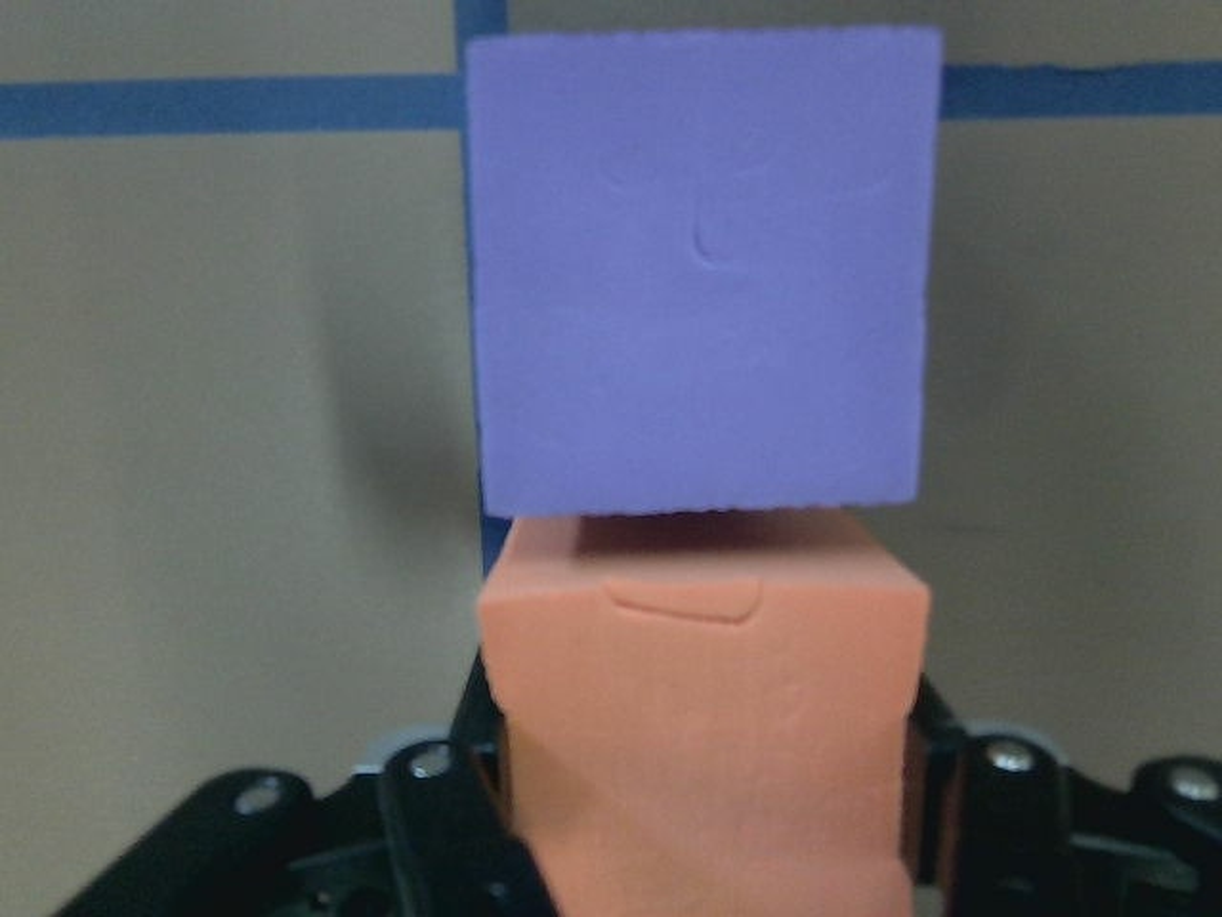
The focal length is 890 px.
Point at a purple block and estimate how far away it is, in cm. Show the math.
Pixel: (701, 201)
Edge pixels: (474, 277), (926, 265)
Apparent size = √((926 − 474)² + (277 − 265)²) = 452 px
Physical size ≈ 5.9 cm
Depth = focal length × physical size / apparent size = 890 × 5.9 / 452 = 11.6 cm
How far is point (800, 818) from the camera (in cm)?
12.3
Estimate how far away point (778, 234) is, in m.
0.115
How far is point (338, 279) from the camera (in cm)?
17.5
